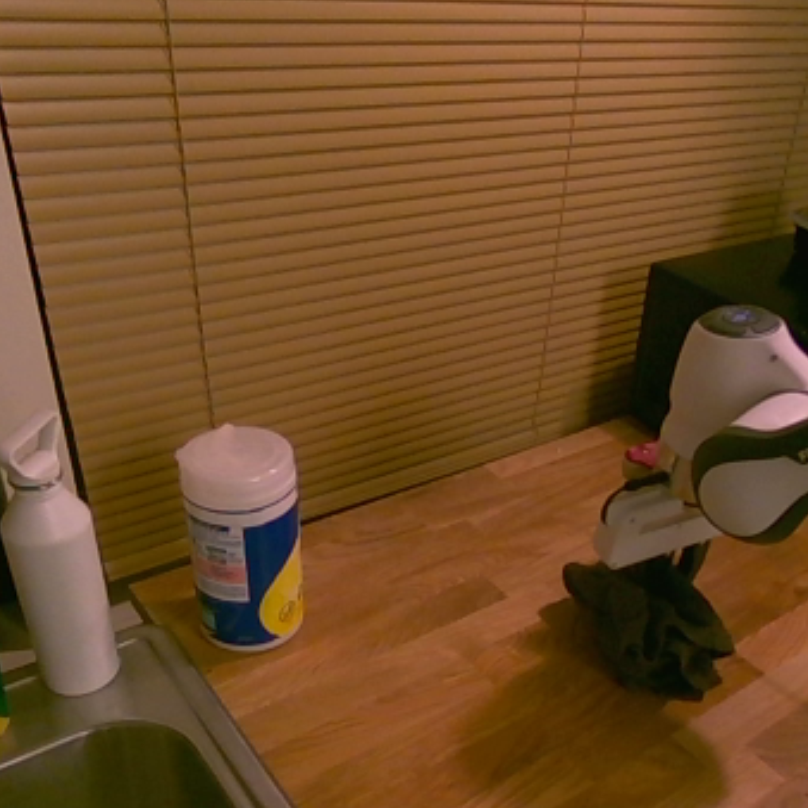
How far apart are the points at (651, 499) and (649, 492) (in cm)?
0.8
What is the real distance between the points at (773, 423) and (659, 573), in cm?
28.2
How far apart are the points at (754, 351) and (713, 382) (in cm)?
4.3
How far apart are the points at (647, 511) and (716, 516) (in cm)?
14.1
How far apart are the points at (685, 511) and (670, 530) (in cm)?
2.3
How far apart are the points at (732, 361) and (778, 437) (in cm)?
10.9
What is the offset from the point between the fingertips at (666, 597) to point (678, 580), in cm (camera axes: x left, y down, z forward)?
-1.0, -1.9, -1.5
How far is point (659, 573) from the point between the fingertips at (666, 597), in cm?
5.8
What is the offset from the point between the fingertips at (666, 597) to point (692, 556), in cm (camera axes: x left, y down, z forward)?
-1.9, -4.7, -5.1
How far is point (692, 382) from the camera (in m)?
0.82
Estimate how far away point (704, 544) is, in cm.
98.2
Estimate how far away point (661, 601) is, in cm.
101.6
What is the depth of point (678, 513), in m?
0.92
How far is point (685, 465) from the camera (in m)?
0.87
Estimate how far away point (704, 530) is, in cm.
95.2
